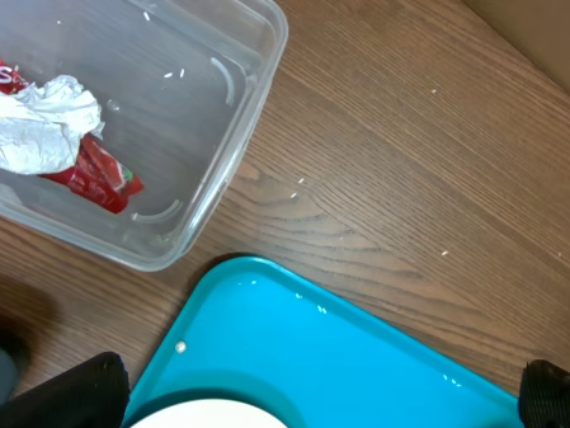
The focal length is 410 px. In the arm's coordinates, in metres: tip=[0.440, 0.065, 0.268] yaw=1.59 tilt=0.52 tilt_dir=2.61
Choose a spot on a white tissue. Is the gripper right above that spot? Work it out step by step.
White tissue: pixel (23, 128)
Where the gripper would land: (233, 263)
Gap right in the picture ≈ -0.138 m
Gap up in the picture ≈ 0.094 m
Picture right, in the arm's axes = (cos(yaw), sin(yaw)) = (cos(1.59), sin(1.59)) = (-0.019, 1.000)
Picture up, in the arm's axes = (-sin(yaw), cos(yaw)) = (-1.000, -0.019)
Move = gap right * picture right + gap up * picture up = -0.138 * (-0.019, 1.000) + 0.094 * (-1.000, -0.019) = (-0.091, -0.140) m
Goal = tip + move = (0.440, 0.065) + (-0.091, -0.140) = (0.349, -0.075) m
Length of the move = sqrt((-0.091)^2 + (-0.140)^2) = 0.167 m
Lined up (within 0.02 m)? 0.167 >= 0.02, so no
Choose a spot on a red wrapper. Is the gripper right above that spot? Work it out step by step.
Red wrapper: pixel (97, 178)
Where the gripper would land: (233, 263)
Gap right in the picture ≈ -0.100 m
Gap up in the picture ≈ 0.065 m
Picture right, in the arm's axes = (cos(yaw), sin(yaw)) = (cos(1.59), sin(1.59)) = (-0.019, 1.000)
Picture up, in the arm's axes = (-sin(yaw), cos(yaw)) = (-1.000, -0.019)
Move = gap right * picture right + gap up * picture up = -0.100 * (-0.019, 1.000) + 0.065 * (-1.000, -0.019) = (-0.063, -0.101) m
Goal = tip + move = (0.440, 0.065) + (-0.063, -0.101) = (0.377, -0.036) m
Length of the move = sqrt((-0.063)^2 + (-0.101)^2) = 0.119 m
Lined up (within 0.02 m)? 0.119 >= 0.02, so no
